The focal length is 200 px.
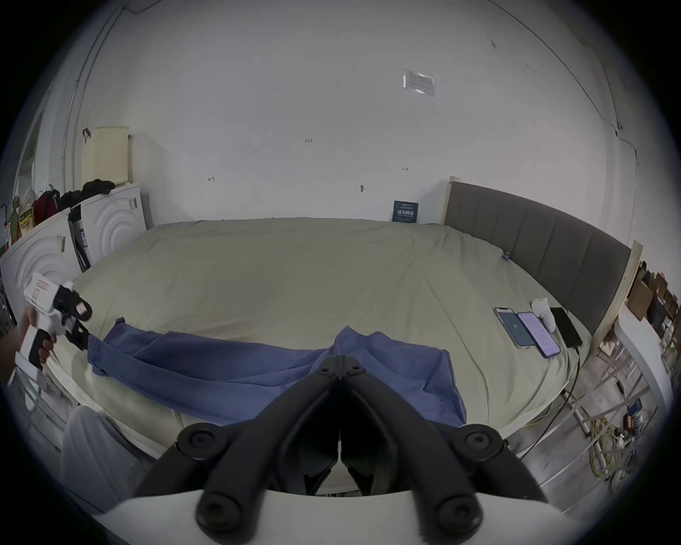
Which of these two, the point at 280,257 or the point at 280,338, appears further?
the point at 280,257

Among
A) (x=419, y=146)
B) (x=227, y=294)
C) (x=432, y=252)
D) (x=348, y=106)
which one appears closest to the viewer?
(x=227, y=294)

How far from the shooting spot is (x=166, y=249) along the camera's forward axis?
651mm

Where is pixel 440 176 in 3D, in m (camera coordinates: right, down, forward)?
(0.683, -0.659, 1.175)

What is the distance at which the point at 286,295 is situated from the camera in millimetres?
456

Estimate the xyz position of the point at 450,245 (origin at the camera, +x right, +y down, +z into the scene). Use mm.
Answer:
(489, -121, 804)

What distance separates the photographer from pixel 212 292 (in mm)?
435

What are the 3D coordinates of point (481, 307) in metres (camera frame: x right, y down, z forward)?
(0.371, 0.090, 0.443)

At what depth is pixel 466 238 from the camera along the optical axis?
0.889 meters

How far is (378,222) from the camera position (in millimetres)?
1124

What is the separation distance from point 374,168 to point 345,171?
18.3cm

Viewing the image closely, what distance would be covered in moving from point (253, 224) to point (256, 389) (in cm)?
93.2

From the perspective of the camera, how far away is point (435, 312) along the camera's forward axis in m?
0.426

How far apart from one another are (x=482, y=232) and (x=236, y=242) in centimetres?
115.0

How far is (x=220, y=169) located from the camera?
104.8cm

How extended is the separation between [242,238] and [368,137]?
0.941 meters

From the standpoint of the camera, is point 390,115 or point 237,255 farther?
point 390,115

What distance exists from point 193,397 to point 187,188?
1.444m

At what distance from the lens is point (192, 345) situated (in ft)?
0.897

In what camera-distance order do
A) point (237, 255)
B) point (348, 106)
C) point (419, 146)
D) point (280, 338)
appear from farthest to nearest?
point (419, 146), point (348, 106), point (237, 255), point (280, 338)

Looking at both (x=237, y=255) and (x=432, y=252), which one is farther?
(x=432, y=252)

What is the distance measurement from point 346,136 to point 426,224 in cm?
76.2

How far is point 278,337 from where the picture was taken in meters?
0.342
